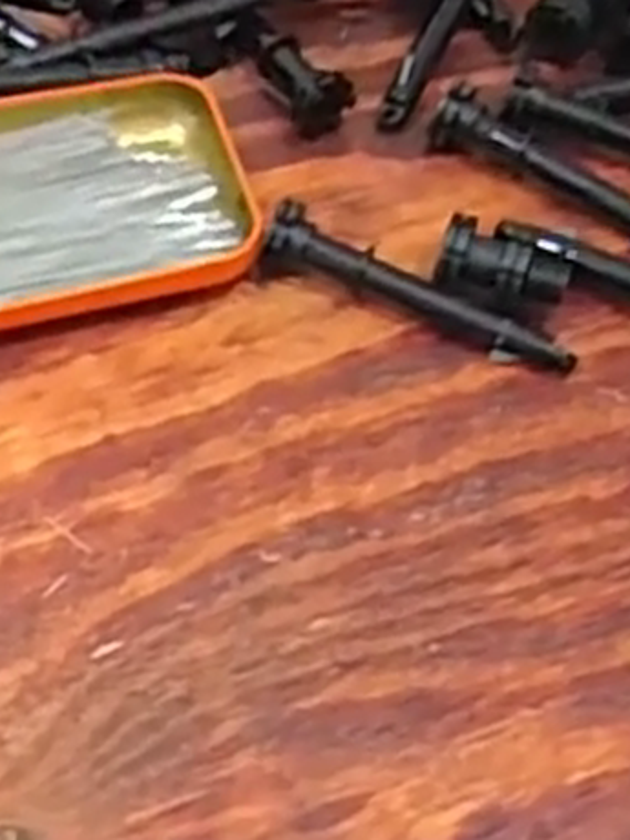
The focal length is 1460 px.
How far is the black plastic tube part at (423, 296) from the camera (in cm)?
41.3
